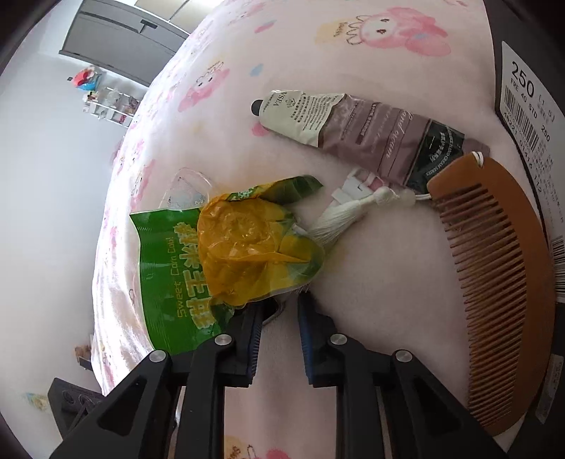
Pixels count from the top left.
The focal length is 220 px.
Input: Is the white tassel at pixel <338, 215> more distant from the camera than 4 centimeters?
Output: yes
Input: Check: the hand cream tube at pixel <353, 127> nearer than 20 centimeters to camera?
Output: yes
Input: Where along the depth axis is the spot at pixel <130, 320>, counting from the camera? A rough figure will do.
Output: 21 centimeters
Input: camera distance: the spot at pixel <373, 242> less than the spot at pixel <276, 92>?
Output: yes
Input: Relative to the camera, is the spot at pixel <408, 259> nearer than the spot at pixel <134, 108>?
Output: yes
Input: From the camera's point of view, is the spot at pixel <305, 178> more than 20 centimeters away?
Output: no
